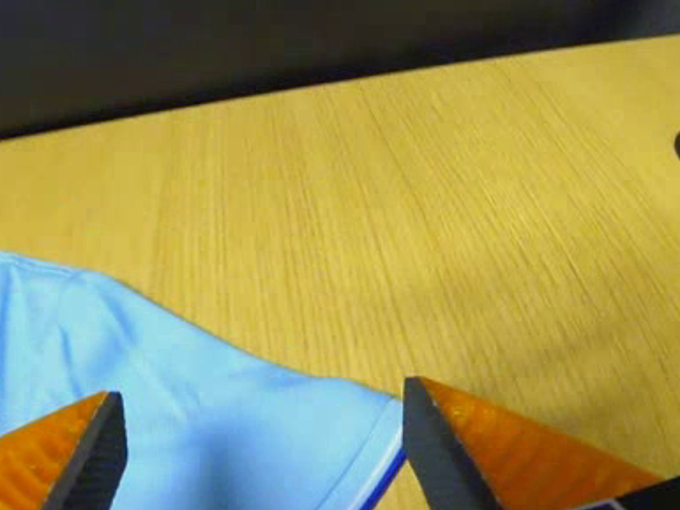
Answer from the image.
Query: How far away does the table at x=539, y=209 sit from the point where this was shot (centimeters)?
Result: Estimated at 24.1 centimeters.
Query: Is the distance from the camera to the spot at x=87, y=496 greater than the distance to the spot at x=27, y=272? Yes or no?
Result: No
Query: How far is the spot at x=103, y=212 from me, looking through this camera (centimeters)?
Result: Close to 25.7 centimeters.
